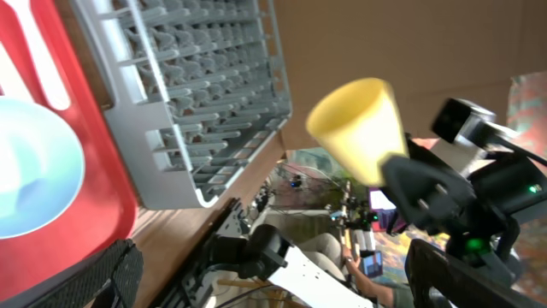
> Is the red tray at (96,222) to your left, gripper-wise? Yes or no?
Yes
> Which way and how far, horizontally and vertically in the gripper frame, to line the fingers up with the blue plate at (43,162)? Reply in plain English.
You'd move 23.9 cm to the left and 6.0 cm down.
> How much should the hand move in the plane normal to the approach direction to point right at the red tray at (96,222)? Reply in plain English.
To line the gripper up with the red tray at (96,222) in its own frame, it should move 22.2 cm to the left and 15.5 cm down.
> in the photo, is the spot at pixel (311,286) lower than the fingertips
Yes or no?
Yes.
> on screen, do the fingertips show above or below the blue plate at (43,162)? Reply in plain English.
The fingertips appear below the blue plate at (43,162) in the picture.
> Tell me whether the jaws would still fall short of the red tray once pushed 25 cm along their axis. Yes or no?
No
